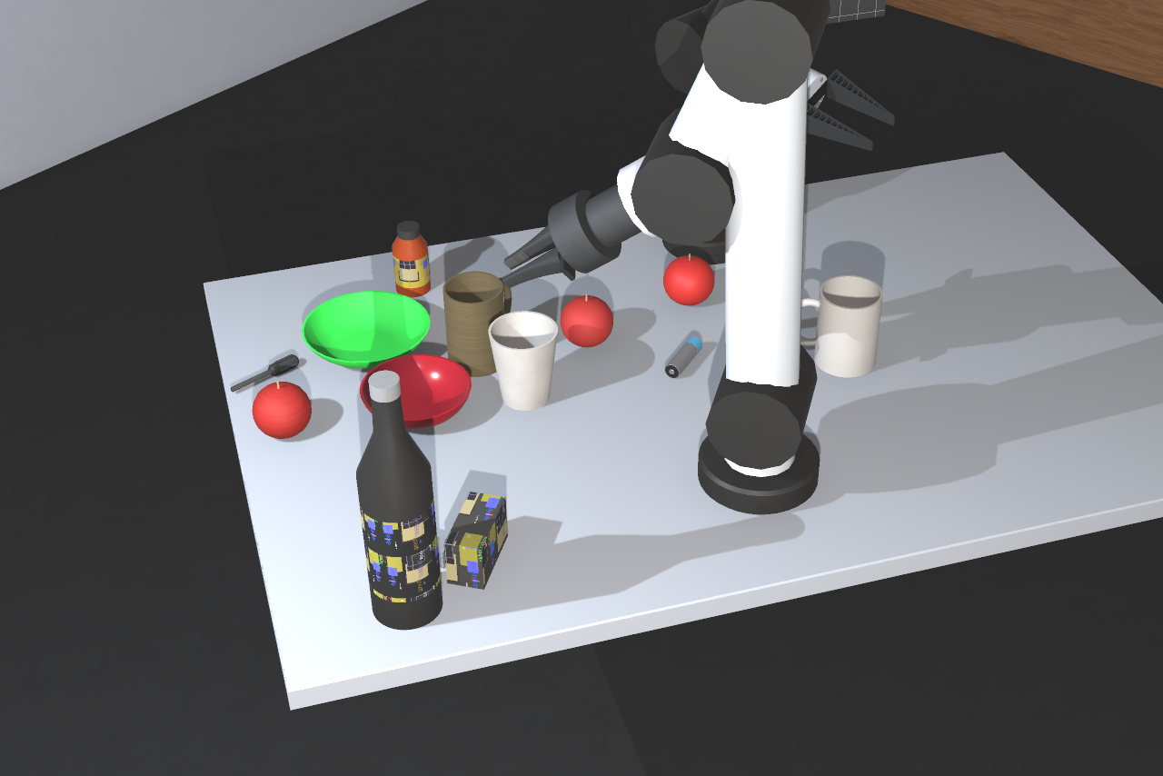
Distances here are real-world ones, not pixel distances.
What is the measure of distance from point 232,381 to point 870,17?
128.09 inches

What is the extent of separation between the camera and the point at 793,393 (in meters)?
1.84

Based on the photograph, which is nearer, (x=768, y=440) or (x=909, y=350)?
(x=768, y=440)

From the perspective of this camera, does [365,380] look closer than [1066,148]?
Yes

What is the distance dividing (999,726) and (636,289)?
99.8cm

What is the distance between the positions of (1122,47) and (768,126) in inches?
127.72

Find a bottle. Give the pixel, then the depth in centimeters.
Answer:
(411, 261), 225.1 centimeters

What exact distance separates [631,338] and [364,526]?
1.990 ft

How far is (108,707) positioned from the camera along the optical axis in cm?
276.5

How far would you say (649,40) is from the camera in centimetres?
481.8

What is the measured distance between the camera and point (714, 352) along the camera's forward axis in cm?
217.1

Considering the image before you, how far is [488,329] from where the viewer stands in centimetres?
209.6

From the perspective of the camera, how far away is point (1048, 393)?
2.09 metres

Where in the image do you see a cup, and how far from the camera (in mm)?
[524,357], 2013 mm

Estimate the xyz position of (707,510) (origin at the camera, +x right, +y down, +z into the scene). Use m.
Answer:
(0.145, 0.140, 1.918)

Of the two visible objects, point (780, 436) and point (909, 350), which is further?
point (909, 350)

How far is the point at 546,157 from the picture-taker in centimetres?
426.2

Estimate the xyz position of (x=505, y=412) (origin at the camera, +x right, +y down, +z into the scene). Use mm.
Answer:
(-94, 30, 2074)

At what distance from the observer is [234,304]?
2.28 meters
